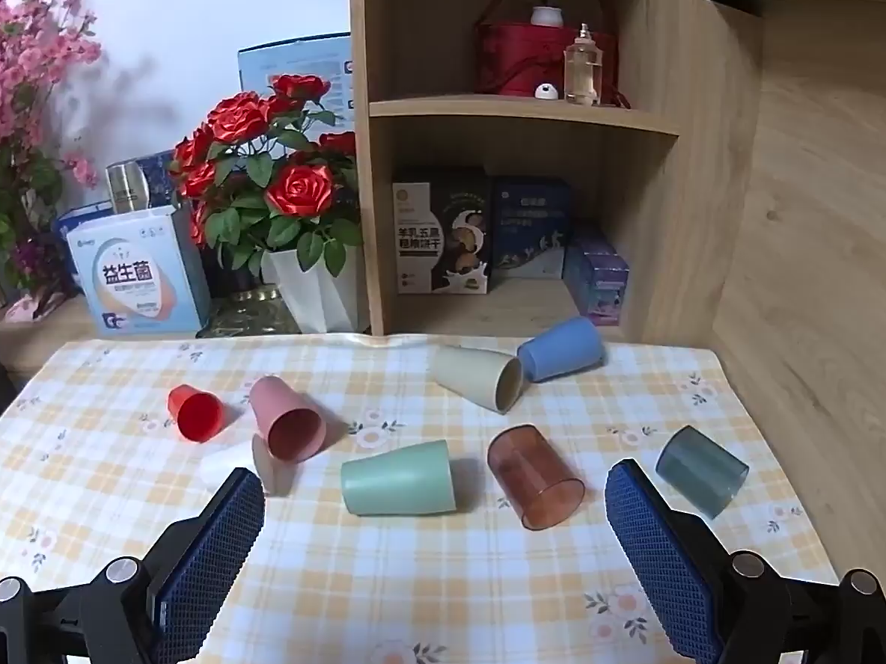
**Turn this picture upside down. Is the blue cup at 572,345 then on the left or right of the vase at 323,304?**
left

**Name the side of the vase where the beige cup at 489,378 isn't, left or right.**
left

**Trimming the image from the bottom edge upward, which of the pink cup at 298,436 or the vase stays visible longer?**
the vase

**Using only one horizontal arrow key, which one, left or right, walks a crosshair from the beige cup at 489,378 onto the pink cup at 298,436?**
left

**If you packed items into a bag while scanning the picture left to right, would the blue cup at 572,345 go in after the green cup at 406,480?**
yes

